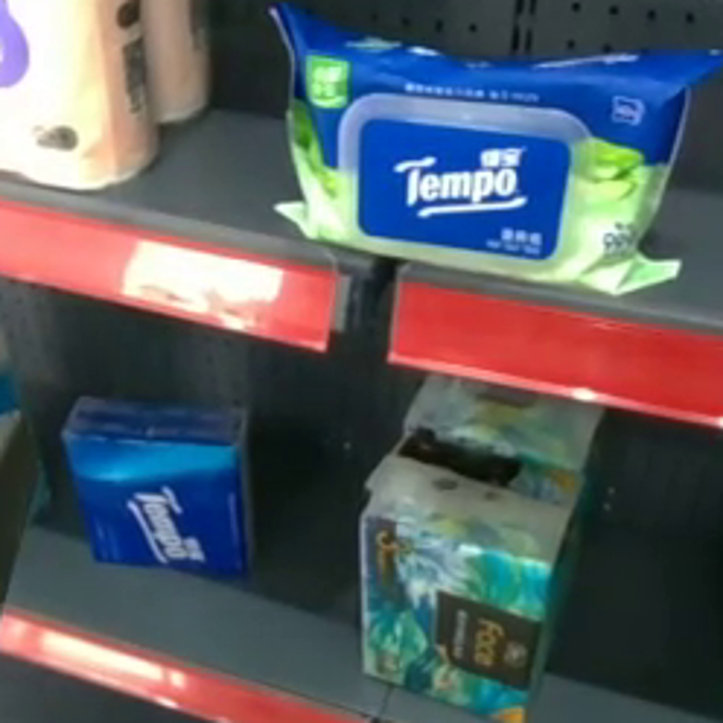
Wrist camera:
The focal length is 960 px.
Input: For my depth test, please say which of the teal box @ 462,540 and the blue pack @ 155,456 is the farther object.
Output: The blue pack.
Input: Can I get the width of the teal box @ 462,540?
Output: Roughly 13.3 cm.
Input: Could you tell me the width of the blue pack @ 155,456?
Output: Roughly 14.3 cm.
